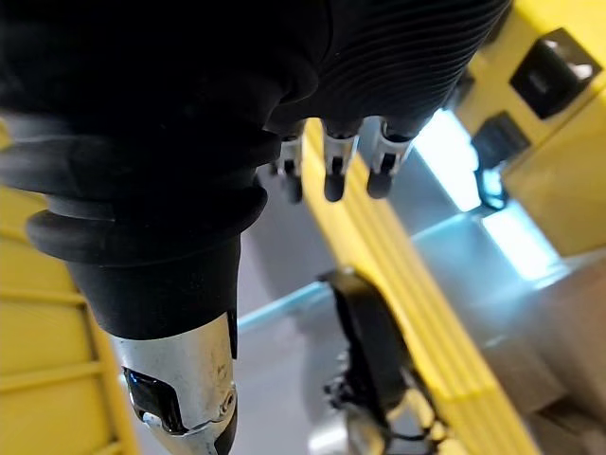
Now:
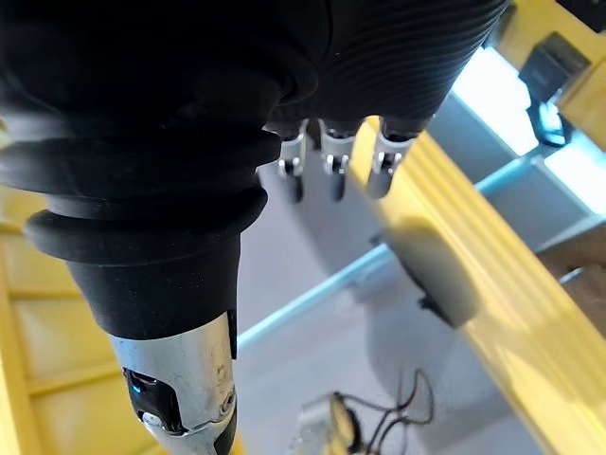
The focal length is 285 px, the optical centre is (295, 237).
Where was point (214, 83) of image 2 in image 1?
on the gripper
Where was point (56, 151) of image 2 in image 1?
on the gripper
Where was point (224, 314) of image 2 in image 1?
on the gripper
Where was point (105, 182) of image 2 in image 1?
on the gripper
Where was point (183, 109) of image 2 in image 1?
on the gripper
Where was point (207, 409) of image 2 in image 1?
on the gripper
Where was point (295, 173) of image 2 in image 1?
on the gripper
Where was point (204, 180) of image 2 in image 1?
on the gripper
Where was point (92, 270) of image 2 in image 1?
on the gripper
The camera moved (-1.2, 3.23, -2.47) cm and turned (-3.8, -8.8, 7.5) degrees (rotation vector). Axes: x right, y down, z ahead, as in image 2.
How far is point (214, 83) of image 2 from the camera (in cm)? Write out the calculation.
Match in image 1: it moves with the camera, so can't triangulate
Estimated depth ≈ 5.1 cm
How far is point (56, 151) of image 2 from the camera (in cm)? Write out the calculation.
Match in image 1: it moves with the camera, so can't triangulate
Estimated depth ≈ 4.9 cm
